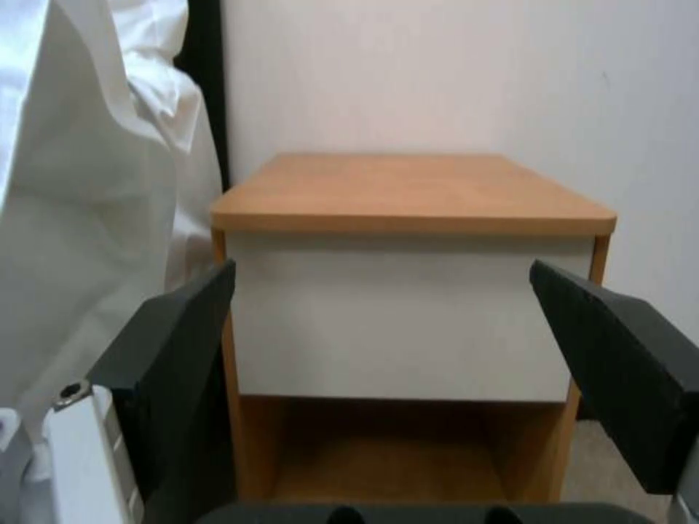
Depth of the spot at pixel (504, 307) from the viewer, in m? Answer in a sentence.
The distance from the camera to the spot at pixel (504, 307) is 0.357m.
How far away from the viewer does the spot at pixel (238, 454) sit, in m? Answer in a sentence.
The range from the camera to the spot at pixel (238, 454) is 0.425m.
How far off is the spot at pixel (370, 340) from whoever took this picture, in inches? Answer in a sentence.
The distance from the camera to the spot at pixel (370, 340) is 14.7in.
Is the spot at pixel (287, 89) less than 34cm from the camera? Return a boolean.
False
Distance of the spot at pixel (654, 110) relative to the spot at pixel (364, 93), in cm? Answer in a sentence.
distance from the spot at pixel (364, 93) to the spot at pixel (654, 110) is roughly 50.6cm
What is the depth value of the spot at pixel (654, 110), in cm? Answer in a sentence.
The range from the camera to the spot at pixel (654, 110) is 61.4cm.
